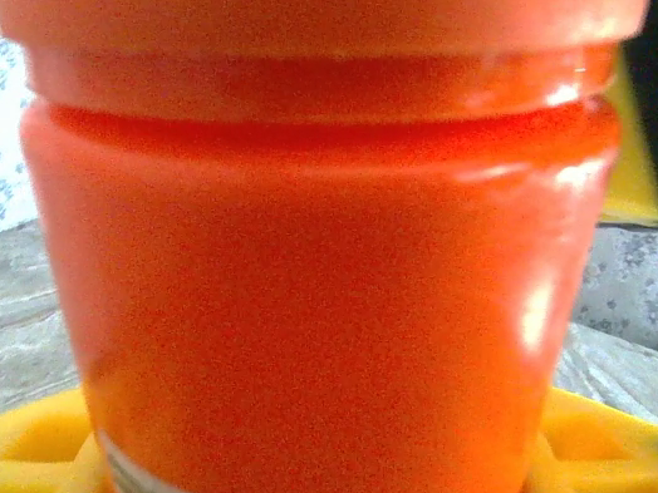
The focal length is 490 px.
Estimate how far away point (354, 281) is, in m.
0.040
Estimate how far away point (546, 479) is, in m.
0.059
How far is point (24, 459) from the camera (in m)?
0.063
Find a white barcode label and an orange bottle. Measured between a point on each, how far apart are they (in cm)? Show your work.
White barcode label: at (141, 491), depth ~ 5.5 cm
Orange bottle: at (319, 132), depth ~ 3.9 cm
Offset across the image ~ 4.3 cm
Depth offset = 5.5 - 3.9 = 1.6 cm
Straight-line distance = sqrt(offset across the image**2 + depth offset**2) = sqrt(4.3**2 + 1.6**2) = 4.6 cm
